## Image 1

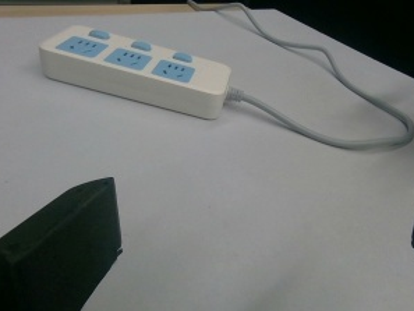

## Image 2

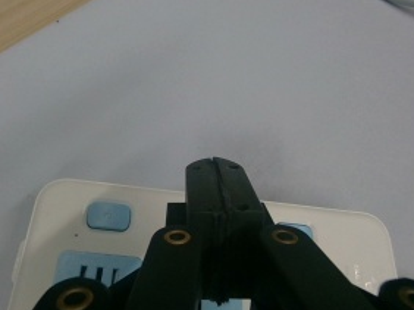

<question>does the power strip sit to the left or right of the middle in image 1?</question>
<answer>left</answer>
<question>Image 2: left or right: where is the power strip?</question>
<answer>right</answer>
